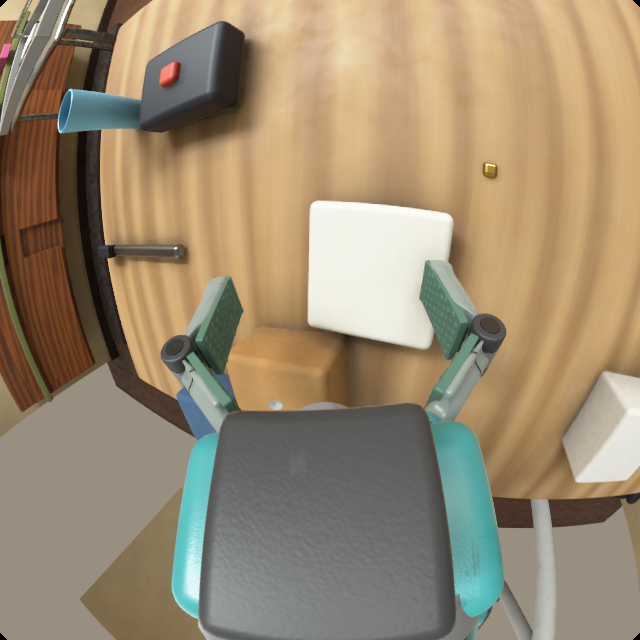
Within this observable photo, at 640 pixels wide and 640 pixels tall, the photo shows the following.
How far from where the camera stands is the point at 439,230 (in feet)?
0.425

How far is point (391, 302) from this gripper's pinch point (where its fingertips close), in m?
0.044

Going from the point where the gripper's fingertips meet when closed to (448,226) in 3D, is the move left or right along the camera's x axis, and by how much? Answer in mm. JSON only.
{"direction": "right", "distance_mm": 64}

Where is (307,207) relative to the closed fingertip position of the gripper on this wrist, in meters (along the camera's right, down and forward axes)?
(-0.013, -0.060, 0.041)

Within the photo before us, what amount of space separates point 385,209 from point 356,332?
79 millimetres

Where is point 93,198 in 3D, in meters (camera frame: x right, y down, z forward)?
(-1.709, -0.917, 1.377)

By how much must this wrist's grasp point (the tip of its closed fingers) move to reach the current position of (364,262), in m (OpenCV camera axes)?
(0.021, -0.015, 0.017)

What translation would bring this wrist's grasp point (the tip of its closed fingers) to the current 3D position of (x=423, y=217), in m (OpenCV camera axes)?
(0.051, -0.037, -0.005)

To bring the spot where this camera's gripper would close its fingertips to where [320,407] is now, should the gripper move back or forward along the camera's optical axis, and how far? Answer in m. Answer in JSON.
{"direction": "back", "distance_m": 0.095}

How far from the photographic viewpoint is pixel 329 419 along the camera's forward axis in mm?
36

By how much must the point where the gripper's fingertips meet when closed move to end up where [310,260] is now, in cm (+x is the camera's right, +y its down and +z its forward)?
(-1.0, -1.9, 3.0)

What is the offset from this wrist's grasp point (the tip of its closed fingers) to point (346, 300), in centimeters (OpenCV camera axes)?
(1.2, 0.6, 3.1)

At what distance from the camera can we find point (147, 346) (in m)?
0.331

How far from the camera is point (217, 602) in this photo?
0.68 inches

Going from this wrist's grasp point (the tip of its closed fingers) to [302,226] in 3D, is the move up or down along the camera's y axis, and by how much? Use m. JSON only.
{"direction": "up", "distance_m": 0.048}

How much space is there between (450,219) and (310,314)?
0.349 feet

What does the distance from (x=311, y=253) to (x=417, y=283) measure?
6.6 cm

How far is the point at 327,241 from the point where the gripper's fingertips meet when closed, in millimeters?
35

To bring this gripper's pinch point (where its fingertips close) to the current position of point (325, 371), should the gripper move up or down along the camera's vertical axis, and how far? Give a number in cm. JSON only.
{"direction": "down", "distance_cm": 4.9}

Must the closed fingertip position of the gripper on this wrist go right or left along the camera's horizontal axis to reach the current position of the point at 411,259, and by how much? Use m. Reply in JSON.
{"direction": "right", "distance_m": 0.046}
